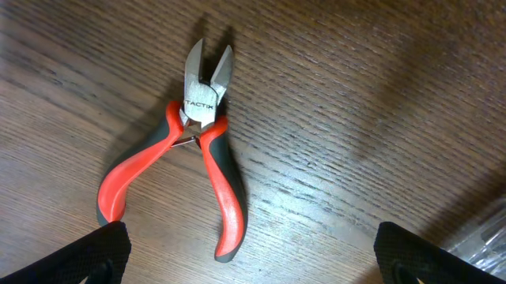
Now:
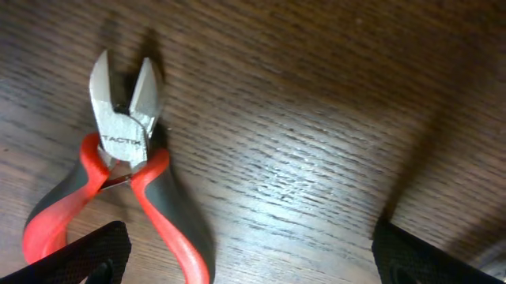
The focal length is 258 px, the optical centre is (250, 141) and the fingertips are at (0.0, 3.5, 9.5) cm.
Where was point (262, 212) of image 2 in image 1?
[290, 176]
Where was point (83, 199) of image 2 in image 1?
[159, 151]
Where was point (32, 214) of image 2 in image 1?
[108, 169]
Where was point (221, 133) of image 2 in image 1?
[268, 107]
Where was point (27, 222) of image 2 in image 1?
[103, 177]
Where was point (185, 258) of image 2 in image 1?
[228, 208]
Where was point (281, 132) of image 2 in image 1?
[313, 109]
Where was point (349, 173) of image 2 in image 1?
[362, 145]
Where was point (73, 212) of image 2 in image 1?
[146, 165]
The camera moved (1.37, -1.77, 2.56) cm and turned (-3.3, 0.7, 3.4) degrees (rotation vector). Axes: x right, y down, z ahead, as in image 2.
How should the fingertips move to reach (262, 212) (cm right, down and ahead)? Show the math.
Match in image 1: (290, 176)
Lens distortion: small
With the camera's turn undone = (290, 176) rotated by (3.3, -0.7, -3.4) degrees = (288, 159)
Disparity in y = 159 - 212 = -53 px
Pixels from centre = 159 - 141 = 18 px
Depth = (focal length · move down - pixels from centre · move ahead) / disparity = (258 · (-1.77) - 18 · 2.56) / (-53) = (-456.66 - 46.08) / (-53) = -502.74 / (-53) = 9.5 cm
Right of the camera = (x - centre x) · depth / focal length = (262 - 250) · 9.5 / 258 = 0.4 cm
Down from the camera = (y - centre y) · depth / focal length = (212 - 141) · 9.5 / 258 = 2.6 cm
From the fingertips = (right, down, depth) - fingertips = (0.4, 2.6, 9.5) - (0.0, 3.5, 9.5) = (0.4, -0.9, 0.0) cm
Between the fingers? yes
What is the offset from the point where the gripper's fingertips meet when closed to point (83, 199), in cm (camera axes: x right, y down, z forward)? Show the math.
Match in image 1: (159, 151)
Lens distortion: small
With the camera's turn undone = (159, 151) rotated by (3.3, -0.7, -3.4) degrees = (156, 142)
Disparity in x = 156 - 83 = 73 px
Pixels from centre = 156 - 250 = -94 px
Depth = (focal length · move right - pixels from centre · move ahead) / disparity = (258 · 1.37 - (-94) · 2.56) / 73 = (353.46 - (-240.64)) / 73 = 594.1 / 73 = 8.1 cm
Right of the camera = (x - centre x) · depth / focal length = (83 - 250) · 8.1 / 258 = -5.2 cm
Down from the camera = (y - centre y) · depth / focal length = (199 - 141) · 8.1 / 258 = 1.8 cm
From the fingertips = (right, down, depth) - fingertips = (-5.2, 1.8, 8.1) - (0.0, 3.5, 9.5) = (-5.2, -1.7, -1.4) cm
Between the fingers? no
